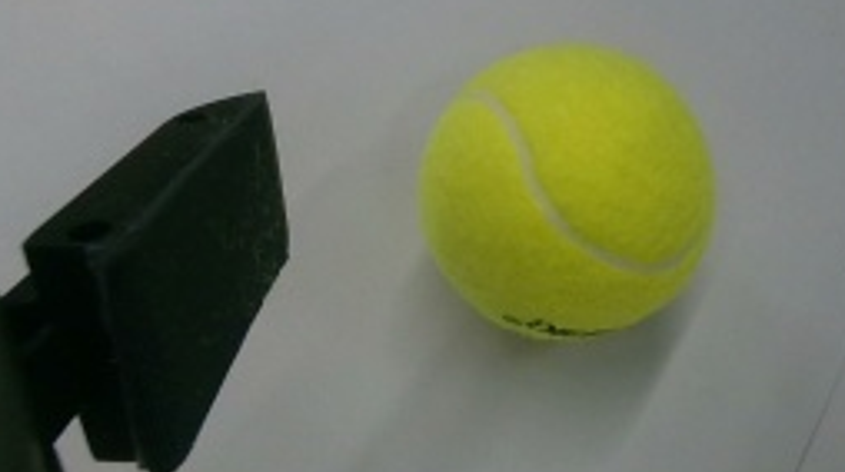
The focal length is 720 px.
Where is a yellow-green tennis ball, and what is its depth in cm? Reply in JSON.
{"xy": [567, 164], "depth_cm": 13.4}
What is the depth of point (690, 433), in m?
0.173
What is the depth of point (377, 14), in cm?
23.1
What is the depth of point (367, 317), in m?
0.176
